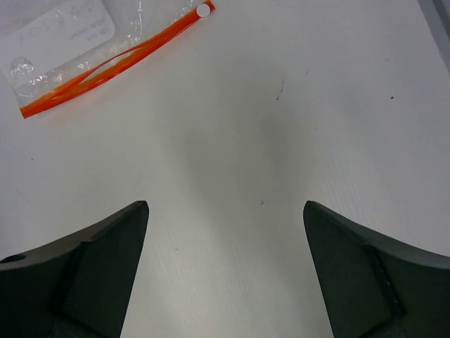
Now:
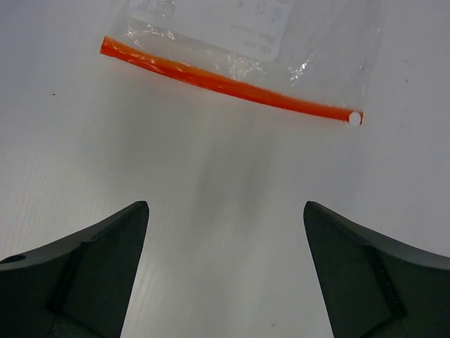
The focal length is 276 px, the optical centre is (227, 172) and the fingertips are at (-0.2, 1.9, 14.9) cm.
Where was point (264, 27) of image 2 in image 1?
[89, 20]
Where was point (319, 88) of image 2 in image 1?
[161, 15]
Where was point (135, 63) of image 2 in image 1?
[47, 107]
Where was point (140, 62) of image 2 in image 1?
[48, 102]
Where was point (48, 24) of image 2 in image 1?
out of view
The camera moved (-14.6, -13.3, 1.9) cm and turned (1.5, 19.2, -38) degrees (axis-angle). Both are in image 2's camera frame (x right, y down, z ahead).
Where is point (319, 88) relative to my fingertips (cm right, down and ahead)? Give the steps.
In image 1: (161, 15)
Lens distortion: small
Corrected for the turn = (161, 15) rotated by (-1.5, -19.2, 38) degrees = (184, -25)
Parallax in x = 184 - 319 = -135 px
Pixels from centre = 184 - 227 = -43 px
Depth = (focal length * move right - pixels from centre * move ahead) / parallax = (276 * (-14.6) - (-43) * 1.9) / (-135) = (-4029.6 - (-81.7)) / (-135) = -3947.9 / (-135) = 29.2 cm
Right of the camera = (x - centre x) * depth / focal length = (319 - 227) * 29.2 / 276 = 9.7 cm
Down from the camera = (y - centre y) * depth / focal length = (88 - 172) * 29.2 / 276 = -8.9 cm
From the fingertips = (right, down, depth) - fingertips = (9.7, -8.9, 29.2) - (-0.2, 1.9, 14.9) = (9.9, -10.8, 14.3) cm
Between the fingers? no
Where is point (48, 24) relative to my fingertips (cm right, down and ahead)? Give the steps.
In image 1: out of view, so can't triangulate
Depth by eye ≈ 22.7 cm
Right of the camera ≈ -14.9 cm
Down from the camera ≈ -12.3 cm
From the fingertips = (right, down, depth) - fingertips = (-14.9, -12.3, 22.7) - (-0.2, 1.9, 14.9) = (-14.7, -14.2, 7.8) cm
Between the fingers? no
